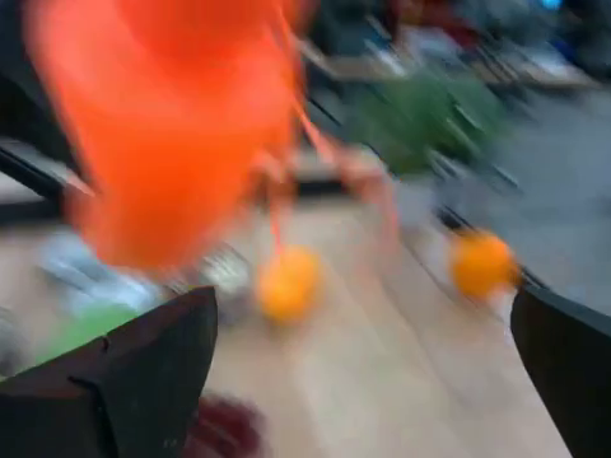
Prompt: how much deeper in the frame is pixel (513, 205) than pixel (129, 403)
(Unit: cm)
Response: Just about 251.9 cm.

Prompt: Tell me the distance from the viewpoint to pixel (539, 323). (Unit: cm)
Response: 9.0 cm, roughly.

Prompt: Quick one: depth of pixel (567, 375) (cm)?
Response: I'd estimate 8.1 cm.

